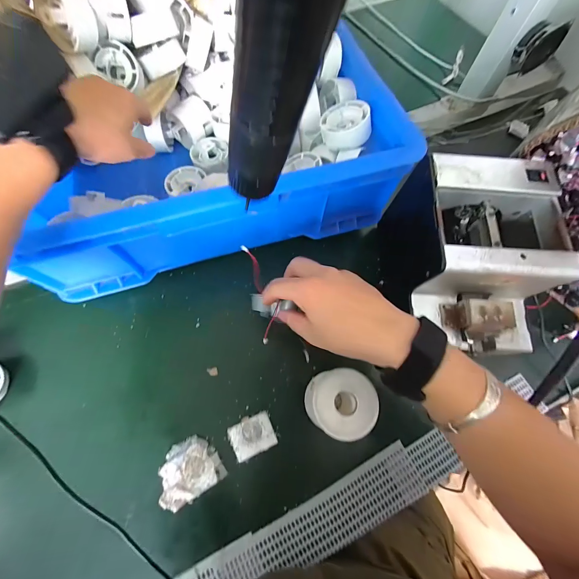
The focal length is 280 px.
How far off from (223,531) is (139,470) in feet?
0.351

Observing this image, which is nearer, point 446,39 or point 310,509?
point 310,509

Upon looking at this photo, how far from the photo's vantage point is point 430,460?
1.046 ft

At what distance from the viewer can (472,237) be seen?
29.9 centimetres

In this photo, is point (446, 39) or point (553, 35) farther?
point (446, 39)

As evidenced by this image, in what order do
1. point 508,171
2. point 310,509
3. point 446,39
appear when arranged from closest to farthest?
point 508,171, point 310,509, point 446,39

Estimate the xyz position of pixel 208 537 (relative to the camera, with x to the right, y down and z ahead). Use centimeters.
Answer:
(-8.1, 24.8, 28.6)

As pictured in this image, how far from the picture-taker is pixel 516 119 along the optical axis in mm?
480

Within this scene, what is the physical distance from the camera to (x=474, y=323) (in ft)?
0.880

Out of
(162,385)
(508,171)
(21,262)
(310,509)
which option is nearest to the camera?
(21,262)

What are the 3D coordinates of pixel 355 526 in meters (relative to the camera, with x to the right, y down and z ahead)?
(0.067, 0.241, 0.294)

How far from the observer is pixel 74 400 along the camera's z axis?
1.025 feet

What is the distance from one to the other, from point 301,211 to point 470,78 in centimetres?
39.6

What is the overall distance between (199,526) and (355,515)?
0.521 feet

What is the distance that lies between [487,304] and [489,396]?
113 mm

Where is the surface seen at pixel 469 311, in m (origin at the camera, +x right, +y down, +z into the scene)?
(0.172, 0.021, 0.272)

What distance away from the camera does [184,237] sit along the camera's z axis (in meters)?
0.297

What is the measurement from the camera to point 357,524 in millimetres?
295

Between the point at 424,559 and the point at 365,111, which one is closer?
the point at 365,111

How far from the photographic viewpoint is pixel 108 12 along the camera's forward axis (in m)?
0.282

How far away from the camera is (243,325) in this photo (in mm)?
351

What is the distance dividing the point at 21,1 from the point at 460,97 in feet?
1.924

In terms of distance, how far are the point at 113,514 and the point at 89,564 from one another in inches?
1.64
